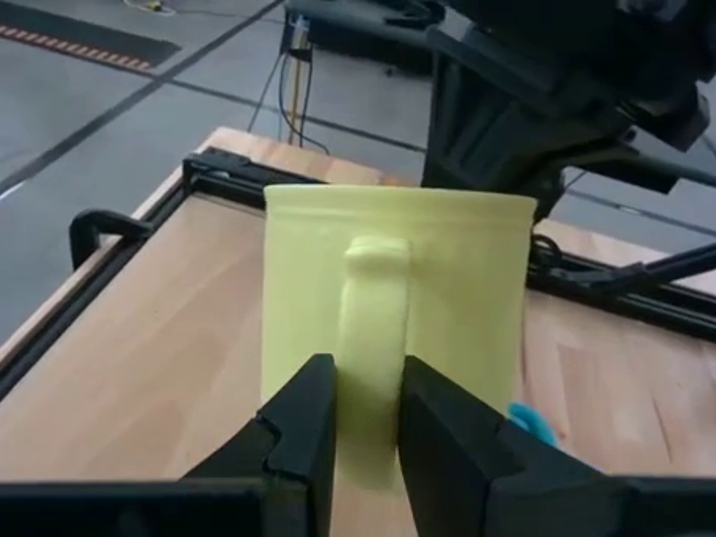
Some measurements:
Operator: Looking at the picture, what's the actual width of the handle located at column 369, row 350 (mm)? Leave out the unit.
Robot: 13
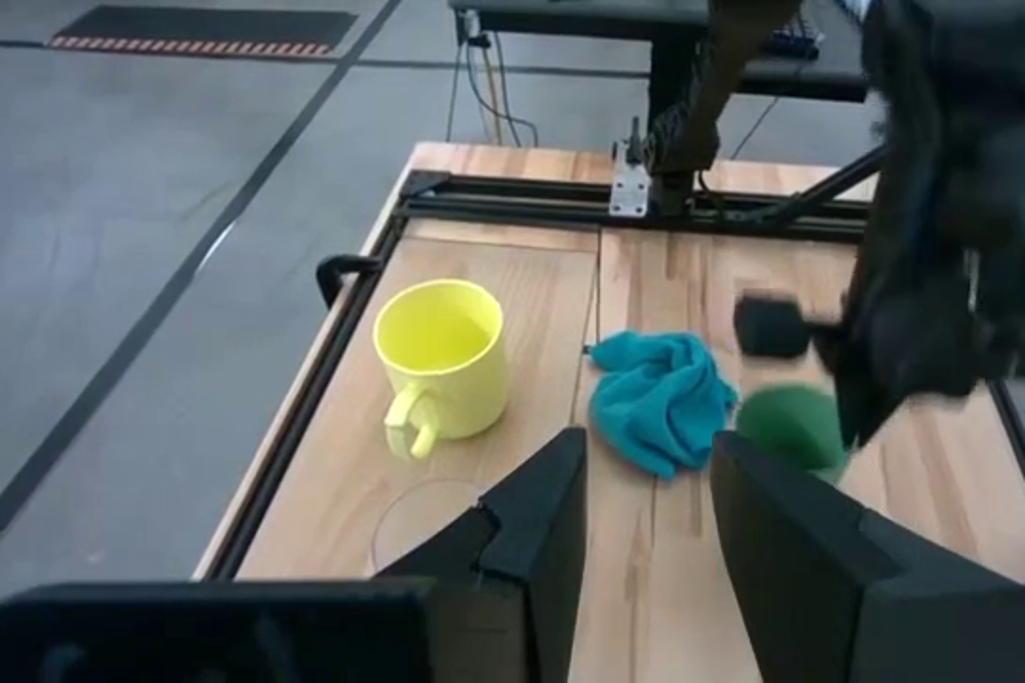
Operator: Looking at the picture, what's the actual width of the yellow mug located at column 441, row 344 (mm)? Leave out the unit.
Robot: 75
